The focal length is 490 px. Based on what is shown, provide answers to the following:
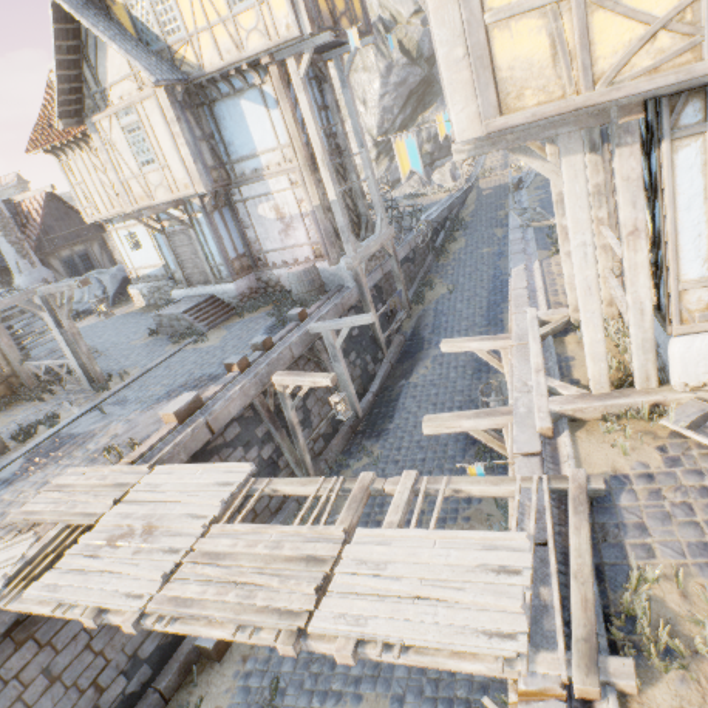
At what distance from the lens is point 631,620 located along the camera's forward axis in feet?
13.8

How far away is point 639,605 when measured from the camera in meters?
4.18

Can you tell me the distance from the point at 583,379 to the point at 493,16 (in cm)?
525

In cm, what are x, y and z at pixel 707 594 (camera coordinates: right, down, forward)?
(309, 209, 416)

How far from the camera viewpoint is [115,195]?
63.6 ft

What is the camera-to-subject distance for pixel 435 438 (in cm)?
1299

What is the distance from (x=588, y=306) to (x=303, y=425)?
8411 mm

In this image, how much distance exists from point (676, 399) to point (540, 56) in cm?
454

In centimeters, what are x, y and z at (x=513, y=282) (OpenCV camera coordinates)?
(394, -177, 1174)

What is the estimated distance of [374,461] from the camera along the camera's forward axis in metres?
12.7

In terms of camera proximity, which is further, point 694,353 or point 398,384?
point 398,384

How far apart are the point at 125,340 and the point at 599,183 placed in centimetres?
1602

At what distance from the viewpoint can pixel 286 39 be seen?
12.5m

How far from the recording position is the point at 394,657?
4459 millimetres

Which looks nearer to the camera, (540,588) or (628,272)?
(540,588)

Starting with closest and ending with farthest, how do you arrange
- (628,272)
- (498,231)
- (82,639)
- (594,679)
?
(594,679), (628,272), (82,639), (498,231)

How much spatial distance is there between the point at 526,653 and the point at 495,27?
565 centimetres

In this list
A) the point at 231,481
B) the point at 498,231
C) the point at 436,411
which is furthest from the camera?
the point at 498,231

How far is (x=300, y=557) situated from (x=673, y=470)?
4.35m

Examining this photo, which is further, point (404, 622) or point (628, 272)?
point (628, 272)

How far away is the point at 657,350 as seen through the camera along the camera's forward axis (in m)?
6.77

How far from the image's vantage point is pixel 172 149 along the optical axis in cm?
1520

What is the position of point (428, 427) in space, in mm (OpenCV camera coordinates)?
(1178, 1116, 7598)
